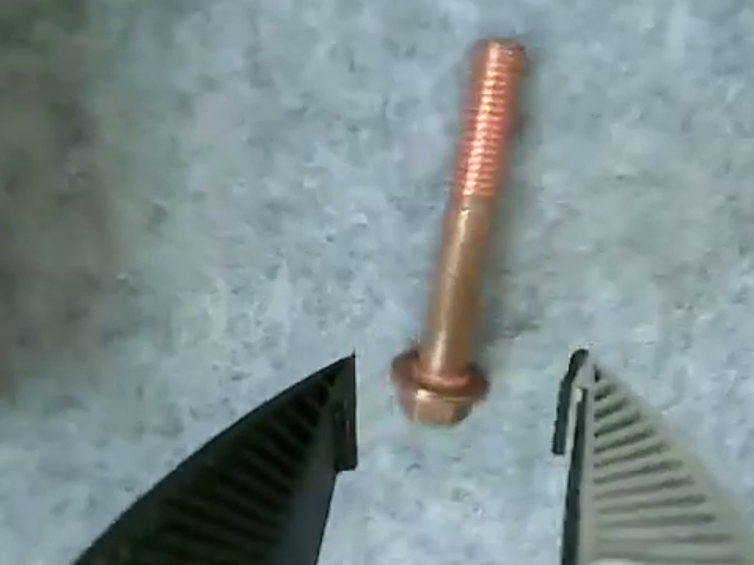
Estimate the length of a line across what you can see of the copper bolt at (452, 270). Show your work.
Real size ≈ 7.2 cm
Opposite edges: (433, 422), (482, 41)
Size in the image = √((482 - 433)² + (422 - 41)²) = 384 px
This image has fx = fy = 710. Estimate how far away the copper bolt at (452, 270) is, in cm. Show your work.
Depth = focal length · real size / size in the image = 710 · 7.2 / 384 = 13.3 cm
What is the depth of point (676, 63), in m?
0.122
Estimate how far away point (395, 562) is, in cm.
17.1
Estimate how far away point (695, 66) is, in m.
0.123
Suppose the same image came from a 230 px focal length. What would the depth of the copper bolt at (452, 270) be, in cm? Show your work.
Depth = focal length · real size / size in the image = 230 · 7.2 / 384 = 4.3 cm
